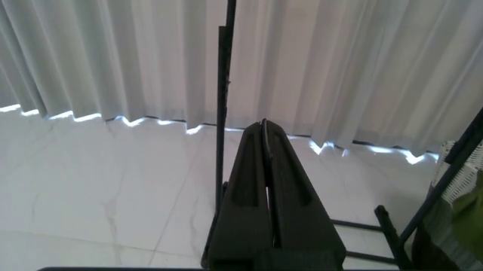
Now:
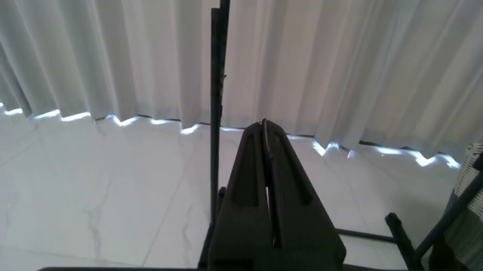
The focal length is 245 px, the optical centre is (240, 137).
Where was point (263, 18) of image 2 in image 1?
[263, 27]
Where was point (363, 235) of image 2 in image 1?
[353, 225]
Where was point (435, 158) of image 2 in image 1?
[424, 156]
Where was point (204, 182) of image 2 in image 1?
[209, 178]
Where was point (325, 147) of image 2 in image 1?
[321, 146]
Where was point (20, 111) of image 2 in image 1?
[37, 112]
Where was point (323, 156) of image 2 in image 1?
[319, 155]
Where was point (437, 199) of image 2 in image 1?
[420, 193]
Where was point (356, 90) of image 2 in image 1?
[349, 93]
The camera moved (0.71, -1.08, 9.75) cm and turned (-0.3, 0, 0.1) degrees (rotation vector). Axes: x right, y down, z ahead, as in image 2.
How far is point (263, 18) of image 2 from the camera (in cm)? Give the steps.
Match in image 1: (263, 27)
Lens distortion: small
With the camera's turn undone = (263, 27) rotated by (0.3, 0, -0.1) degrees = (263, 25)
Shift in y = 25 − 18 = 7 px, too small to triangulate
Depth ≈ 112.0 cm
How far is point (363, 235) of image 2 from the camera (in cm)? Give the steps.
Match in image 1: (353, 225)
Lens distortion: small
With the camera's turn undone = (353, 225) rotated by (0.3, 0, -0.1) degrees = (353, 223)
Shift in y = 223 − 235 = -12 px
Pixels from centre = 223 − 137 = 86 px
Depth = (focal length × move down − pixels from centre × move ahead) ÷ shift = (245 × (-1.08) − 86 × 9.75) ÷ (-12) = (-264.6 − 838.5) ÷ (-12) = -1103.1 ÷ (-12) = 91.9 cm
